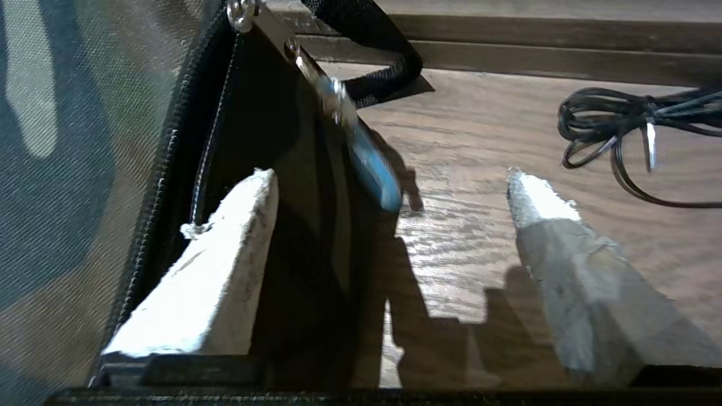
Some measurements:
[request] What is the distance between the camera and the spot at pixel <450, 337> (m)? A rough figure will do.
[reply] About 0.25 m from the camera.
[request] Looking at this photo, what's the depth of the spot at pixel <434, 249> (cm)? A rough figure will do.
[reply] It's 26 cm away.
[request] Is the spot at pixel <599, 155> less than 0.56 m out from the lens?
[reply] Yes
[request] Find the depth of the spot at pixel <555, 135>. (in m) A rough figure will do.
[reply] About 0.25 m.
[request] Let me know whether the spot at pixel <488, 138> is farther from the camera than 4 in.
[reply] Yes
